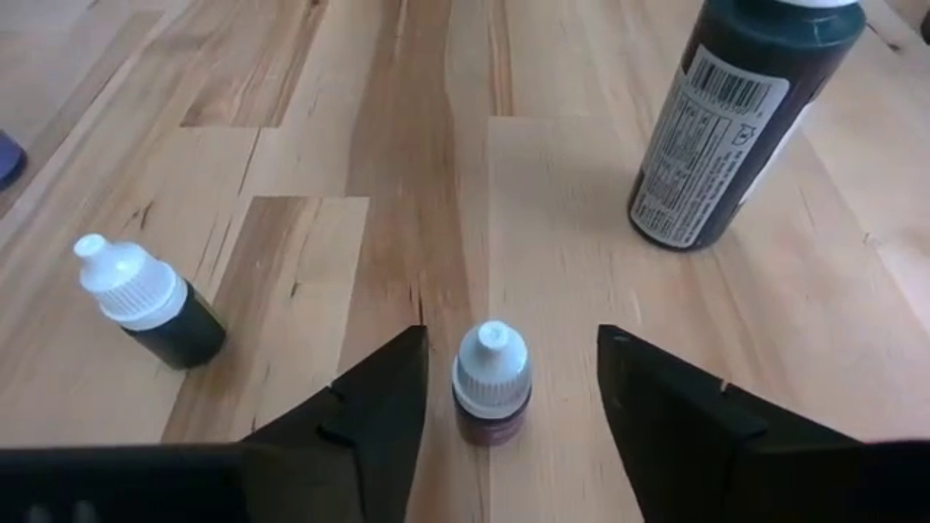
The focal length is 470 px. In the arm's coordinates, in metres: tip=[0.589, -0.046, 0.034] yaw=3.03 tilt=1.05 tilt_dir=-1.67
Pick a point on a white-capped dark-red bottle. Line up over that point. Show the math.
White-capped dark-red bottle: at (490, 384)
Going straight down, the gripper lands at: (512, 396)
Offset right in the picture ≈ -0.007 m
Offset up in the picture ≈ -0.016 m (measured in the arm's xy plane; from this camera angle, the point appears above the landing spot)
Picture right, in the arm's axes = (cos(yaw), sin(yaw)) = (cos(3.03), sin(3.03)) = (-0.994, 0.111)
Picture up, in the arm's axes = (-sin(yaw), cos(yaw)) = (-0.111, -0.994)
Move = offset right × picture right + offset up × picture up = -0.007 × (-0.994, 0.111) + (-0.016) × (-0.111, -0.994) = (0.009, 0.015) m
New position = tip + move = (0.589, -0.046) + (0.009, 0.015) = (0.598, -0.031) m
Distance to move = √(0.009² + 0.015²) = 0.017 m
Lined up before moving (within 0.02 m)? 0.017 < 0.02, so yes
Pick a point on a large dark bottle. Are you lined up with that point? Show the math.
Large dark bottle: at (737, 116)
Going straight down, the gripper lands at: (512, 396)
Offset right in the picture ≈ 0.056 m
Offset up in the picture ≈ 0.049 m
Picture right, in the arm's axes = (cos(yaw), sin(yaw)) = (cos(3.03), sin(3.03)) = (-0.994, 0.111)
Picture up, in the arm's axes = (-sin(yaw), cos(yaw)) = (-0.111, -0.994)
Move = offset right × picture right + offset up × picture up = 0.056 × (-0.994, 0.111) + 0.049 × (-0.111, -0.994) = (-0.061, -0.042) m
New position = tip + move = (0.589, -0.046) + (-0.061, -0.042) = (0.528, -0.088) m
Distance to move = √((-0.061)² + (-0.042)²) = 0.074 m
Lined up (within 0.02 m)? 0.074 ≥ 0.02, so no
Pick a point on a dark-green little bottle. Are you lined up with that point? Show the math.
Dark-green little bottle: at (150, 304)
Going straight down, the gripper lands at: (512, 396)
Offset right in the picture ≈ -0.090 m
Offset up in the picture ≈ 0.009 m
Picture right, in the arm's axes = (cos(yaw), sin(yaw)) = (cos(3.03), sin(3.03)) = (-0.994, 0.111)
Picture up, in the arm's axes = (-sin(yaw), cos(yaw)) = (-0.111, -0.994)
Move = offset right × picture right + offset up × picture up = -0.090 × (-0.994, 0.111) + 0.009 × (-0.111, -0.994) = (0.088, -0.019) m
New position = tip + move = (0.589, -0.046) + (0.088, -0.019) = (0.677, -0.065) m
Distance to move = √(0.088² + (-0.019)²) = 0.090 m
Lined up (within 0.02 m)? 0.090 ≥ 0.02, so no
